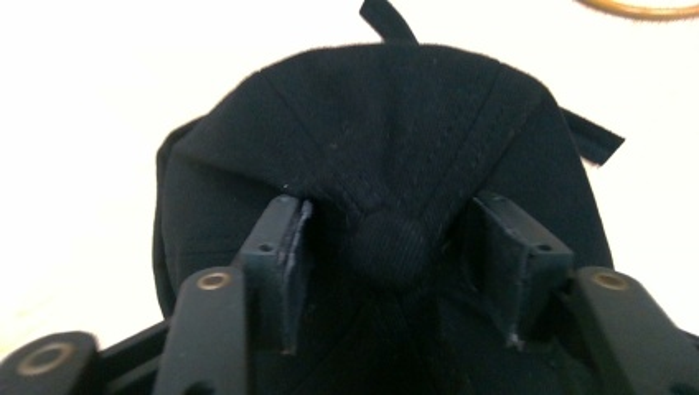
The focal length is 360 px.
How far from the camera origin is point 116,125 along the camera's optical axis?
0.704 ft

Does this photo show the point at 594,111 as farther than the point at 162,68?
No

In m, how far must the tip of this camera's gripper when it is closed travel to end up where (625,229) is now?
0.151

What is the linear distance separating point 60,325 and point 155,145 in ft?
0.367

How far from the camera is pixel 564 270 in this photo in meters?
0.071

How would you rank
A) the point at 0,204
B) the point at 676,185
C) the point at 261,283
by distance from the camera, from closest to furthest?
the point at 261,283 < the point at 676,185 < the point at 0,204

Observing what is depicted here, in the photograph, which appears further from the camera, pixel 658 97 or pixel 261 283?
pixel 658 97

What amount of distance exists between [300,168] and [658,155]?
19.6cm

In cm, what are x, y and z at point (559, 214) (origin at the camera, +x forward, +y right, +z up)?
(11.4, 6.7, -0.5)

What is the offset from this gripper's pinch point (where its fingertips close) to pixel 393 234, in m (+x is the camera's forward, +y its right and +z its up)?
(-0.018, 0.002, -0.002)

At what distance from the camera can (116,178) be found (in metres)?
0.207

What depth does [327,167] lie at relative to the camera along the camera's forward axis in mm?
107

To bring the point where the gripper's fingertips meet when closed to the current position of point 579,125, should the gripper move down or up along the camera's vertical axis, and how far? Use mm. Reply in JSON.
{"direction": "up", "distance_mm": 45}

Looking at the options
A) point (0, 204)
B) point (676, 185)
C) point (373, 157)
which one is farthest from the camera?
point (0, 204)

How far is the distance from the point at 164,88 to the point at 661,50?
0.287m

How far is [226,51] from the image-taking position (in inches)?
8.60

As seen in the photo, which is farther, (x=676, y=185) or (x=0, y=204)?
(x=0, y=204)

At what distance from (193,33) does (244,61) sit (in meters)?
0.040

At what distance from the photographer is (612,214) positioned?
185 mm

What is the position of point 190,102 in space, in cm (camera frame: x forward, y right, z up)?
(21.4, -9.6, 5.7)

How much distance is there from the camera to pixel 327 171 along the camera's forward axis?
10.6 centimetres

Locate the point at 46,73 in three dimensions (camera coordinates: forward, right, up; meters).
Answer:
(0.225, -0.192, 0.079)

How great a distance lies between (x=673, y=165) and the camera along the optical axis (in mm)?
187

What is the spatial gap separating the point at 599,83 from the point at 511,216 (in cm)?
16.3

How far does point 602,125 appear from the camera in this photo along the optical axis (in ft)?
0.633

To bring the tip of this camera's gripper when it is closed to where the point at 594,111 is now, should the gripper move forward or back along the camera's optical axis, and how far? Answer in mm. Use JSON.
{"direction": "forward", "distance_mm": 82}

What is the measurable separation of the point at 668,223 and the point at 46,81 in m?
0.368
